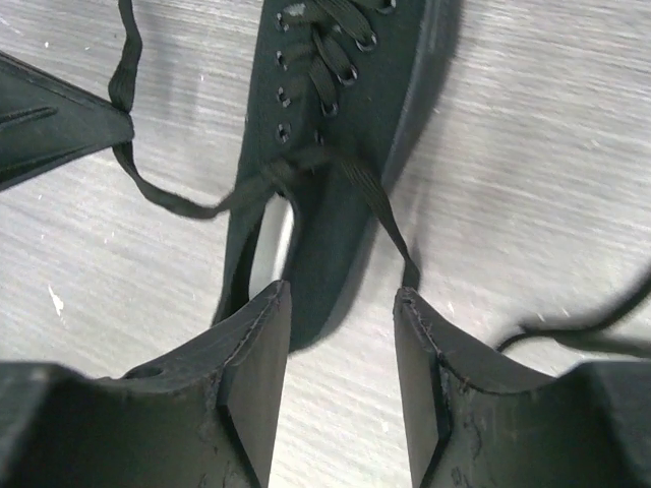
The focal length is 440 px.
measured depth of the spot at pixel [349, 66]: 189 millimeters
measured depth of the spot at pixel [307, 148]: 178 millimeters
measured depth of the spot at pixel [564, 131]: 196 millimeters
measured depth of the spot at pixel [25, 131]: 199 millimeters
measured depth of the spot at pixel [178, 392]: 52 millimeters
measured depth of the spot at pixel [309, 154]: 177 millimeters
